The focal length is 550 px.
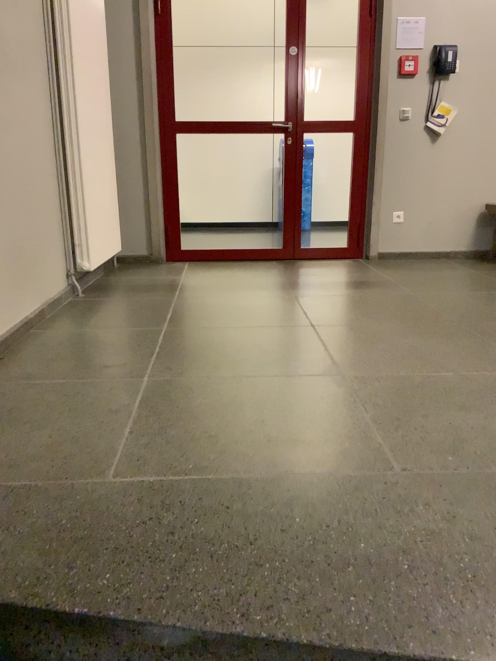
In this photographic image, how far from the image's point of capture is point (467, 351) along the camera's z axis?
2270mm

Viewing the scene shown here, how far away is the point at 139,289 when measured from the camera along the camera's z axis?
350 centimetres

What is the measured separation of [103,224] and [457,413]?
2.75 m

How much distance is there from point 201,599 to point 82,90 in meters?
3.16

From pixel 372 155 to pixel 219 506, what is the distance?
3.75 m

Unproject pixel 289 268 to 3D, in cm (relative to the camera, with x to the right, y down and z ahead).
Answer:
(33, -42, 425)

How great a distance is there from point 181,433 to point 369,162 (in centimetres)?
344

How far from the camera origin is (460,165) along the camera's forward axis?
4.47 meters

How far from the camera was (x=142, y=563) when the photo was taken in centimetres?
106

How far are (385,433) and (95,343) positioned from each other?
1354 millimetres

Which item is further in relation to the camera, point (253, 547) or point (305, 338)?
point (305, 338)

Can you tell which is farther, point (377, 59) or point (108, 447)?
point (377, 59)

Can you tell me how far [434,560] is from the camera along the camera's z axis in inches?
42.2

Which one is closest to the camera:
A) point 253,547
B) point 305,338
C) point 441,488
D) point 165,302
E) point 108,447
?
point 253,547

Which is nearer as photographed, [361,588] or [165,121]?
[361,588]

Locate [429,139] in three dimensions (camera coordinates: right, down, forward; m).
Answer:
(1.45, -1.47, 4.40)

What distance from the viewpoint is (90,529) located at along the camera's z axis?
45.8 inches

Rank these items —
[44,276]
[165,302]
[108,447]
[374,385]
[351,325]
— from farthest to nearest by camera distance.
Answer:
1. [165,302]
2. [44,276]
3. [351,325]
4. [374,385]
5. [108,447]

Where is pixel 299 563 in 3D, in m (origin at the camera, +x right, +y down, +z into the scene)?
(0.10, 0.46, 1.06)

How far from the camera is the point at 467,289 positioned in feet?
11.3

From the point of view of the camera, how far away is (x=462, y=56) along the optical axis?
425 cm

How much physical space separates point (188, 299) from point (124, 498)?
2.03 metres

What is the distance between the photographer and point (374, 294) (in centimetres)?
333
